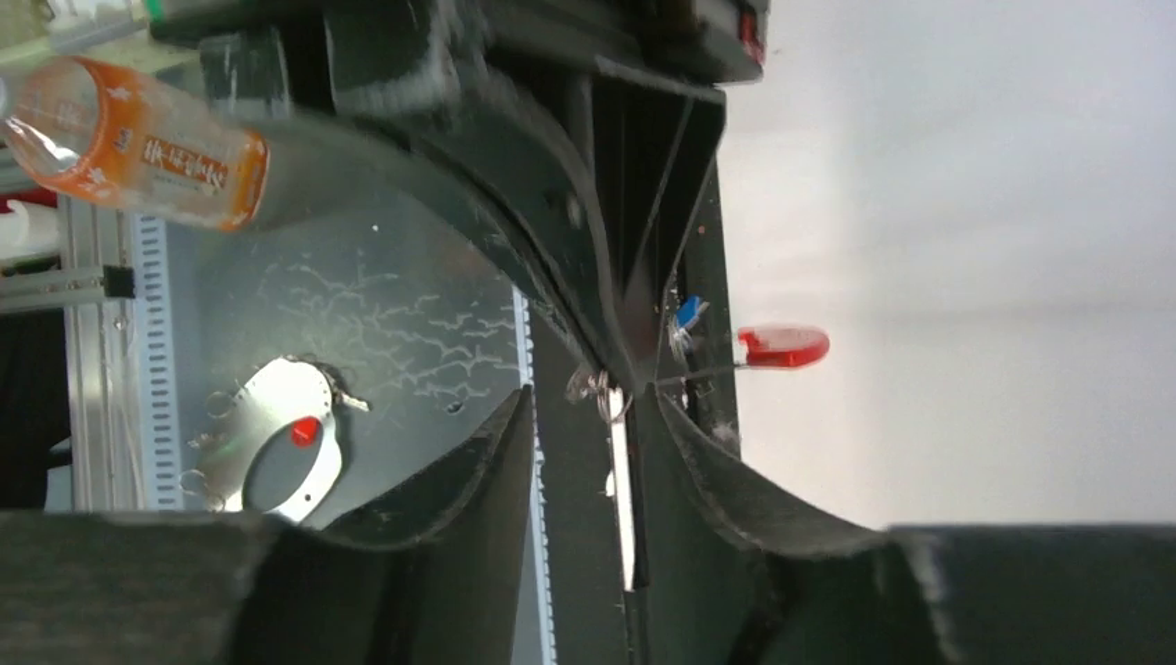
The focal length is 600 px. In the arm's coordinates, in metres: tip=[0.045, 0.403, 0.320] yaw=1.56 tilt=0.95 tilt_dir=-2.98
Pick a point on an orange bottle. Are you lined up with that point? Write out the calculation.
Orange bottle: at (115, 139)
Where the gripper would land, going straight down: (682, 368)
Error right in the picture ≈ -0.355 m
Error up in the picture ≈ 0.149 m
Picture right, in the arm's axes = (cos(yaw), sin(yaw)) = (cos(1.56), sin(1.56)) = (0.011, 1.000)
Picture up, in the arm's axes = (-sin(yaw), cos(yaw)) = (-1.000, 0.011)
Move = error right * picture right + error up * picture up = -0.355 * (0.011, 1.000) + 0.149 * (-1.000, 0.011) = (-0.153, -0.353) m
Goal = tip + move = (0.045, 0.403) + (-0.153, -0.353) = (-0.108, 0.050) m
Distance to move = sqrt((-0.153)^2 + (-0.353)^2) = 0.385 m
Lined up (within 0.02 m)? 0.385 >= 0.02, so no
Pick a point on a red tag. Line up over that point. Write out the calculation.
Red tag: at (304, 432)
Where the gripper would land, going straight down: (682, 368)
Error right in the picture ≈ -0.317 m
Error up in the picture ≈ -0.058 m
Picture right, in the arm's axes = (cos(yaw), sin(yaw)) = (cos(1.56), sin(1.56)) = (0.011, 1.000)
Picture up, in the arm's axes = (-sin(yaw), cos(yaw)) = (-1.000, 0.011)
Move = error right * picture right + error up * picture up = -0.317 * (0.011, 1.000) + (-0.058) * (-1.000, 0.011) = (0.055, -0.318) m
Goal = tip + move = (0.045, 0.403) + (0.055, -0.318) = (0.100, 0.085) m
Distance to move = sqrt(0.055^2 + (-0.318)^2) = 0.323 m
Lined up before moving (within 0.02 m)? 0.323 >= 0.02, so no
